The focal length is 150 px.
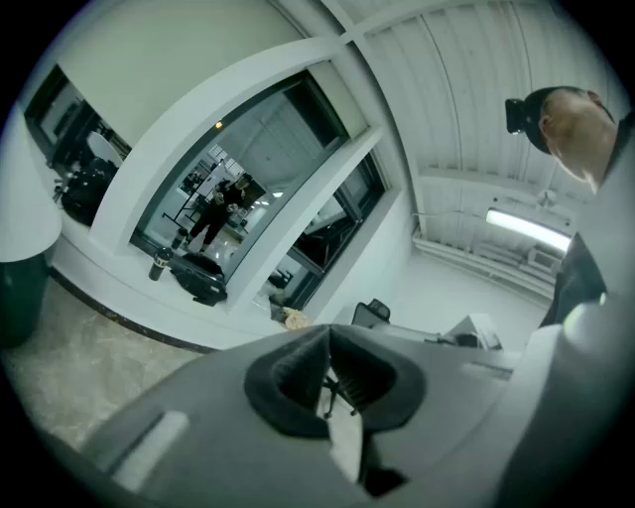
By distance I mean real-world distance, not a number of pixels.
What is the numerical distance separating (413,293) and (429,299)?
27.0 cm

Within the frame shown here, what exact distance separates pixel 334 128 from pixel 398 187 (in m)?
1.013

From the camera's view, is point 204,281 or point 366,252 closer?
point 204,281

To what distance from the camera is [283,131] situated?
2.292 meters

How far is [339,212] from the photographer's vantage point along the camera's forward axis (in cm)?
190.2

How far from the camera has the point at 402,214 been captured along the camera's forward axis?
1.788 meters

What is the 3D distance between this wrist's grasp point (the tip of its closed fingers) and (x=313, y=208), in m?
0.924

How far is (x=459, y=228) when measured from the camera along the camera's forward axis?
1.718 metres

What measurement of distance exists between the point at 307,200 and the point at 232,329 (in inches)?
40.08

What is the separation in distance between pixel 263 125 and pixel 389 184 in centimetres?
271.8

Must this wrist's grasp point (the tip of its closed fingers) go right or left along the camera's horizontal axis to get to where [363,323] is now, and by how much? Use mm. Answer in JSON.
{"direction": "right", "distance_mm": 436}

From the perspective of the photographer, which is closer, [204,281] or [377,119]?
[204,281]

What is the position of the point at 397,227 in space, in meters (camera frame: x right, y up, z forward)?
(0.972, 0.316, 1.802)

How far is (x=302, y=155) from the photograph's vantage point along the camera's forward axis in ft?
8.801

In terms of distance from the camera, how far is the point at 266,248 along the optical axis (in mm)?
952

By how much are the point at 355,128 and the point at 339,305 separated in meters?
1.731

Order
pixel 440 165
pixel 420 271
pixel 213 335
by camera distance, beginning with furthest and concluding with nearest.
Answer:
1. pixel 420 271
2. pixel 440 165
3. pixel 213 335

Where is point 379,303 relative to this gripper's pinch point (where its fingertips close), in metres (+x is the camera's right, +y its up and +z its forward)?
(0.636, -0.523, 1.460)

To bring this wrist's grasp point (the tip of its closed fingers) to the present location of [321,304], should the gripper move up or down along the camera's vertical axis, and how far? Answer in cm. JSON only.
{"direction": "down", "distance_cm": 45.9}

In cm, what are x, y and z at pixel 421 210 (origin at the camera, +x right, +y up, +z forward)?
(137.1, 57.3, 181.2)

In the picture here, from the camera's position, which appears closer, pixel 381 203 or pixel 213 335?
pixel 213 335

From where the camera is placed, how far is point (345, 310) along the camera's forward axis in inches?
64.94

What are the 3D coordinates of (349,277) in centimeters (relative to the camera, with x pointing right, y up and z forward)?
(27.6, -25.5, 147.1)

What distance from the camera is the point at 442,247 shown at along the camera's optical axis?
1.889 metres

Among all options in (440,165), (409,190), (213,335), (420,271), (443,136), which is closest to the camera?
(213,335)

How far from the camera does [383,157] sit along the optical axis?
140.2cm

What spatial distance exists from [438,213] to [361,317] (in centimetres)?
180.4
